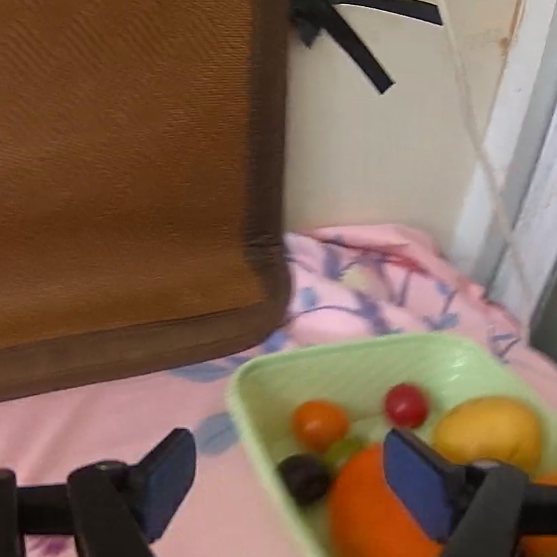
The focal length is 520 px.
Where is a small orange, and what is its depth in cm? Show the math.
Location: (321, 422)
Edge pixels: (297, 439), (341, 407)
Span in pixels = sqrt((341 - 297)**2 + (439 - 407)**2) = 54 px
Physical span ~ 3.0 cm
Distance = focal length * physical span / span in pixels = 520 * 3.0 / 54 = 28.9 cm
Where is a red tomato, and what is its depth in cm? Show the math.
Location: (406, 404)
Edge pixels: (384, 406), (428, 406)
Span in pixels = 428 - 384 = 44 px
Physical span ~ 2.7 cm
Distance = focal length * physical span / span in pixels = 520 * 2.7 / 44 = 31.9 cm
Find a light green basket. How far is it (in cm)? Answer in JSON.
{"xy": [352, 375], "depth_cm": 30.3}
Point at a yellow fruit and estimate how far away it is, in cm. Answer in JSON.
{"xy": [499, 429], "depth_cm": 24.2}
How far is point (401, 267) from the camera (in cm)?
48.6
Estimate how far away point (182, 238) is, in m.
0.38
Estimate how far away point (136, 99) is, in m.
0.31
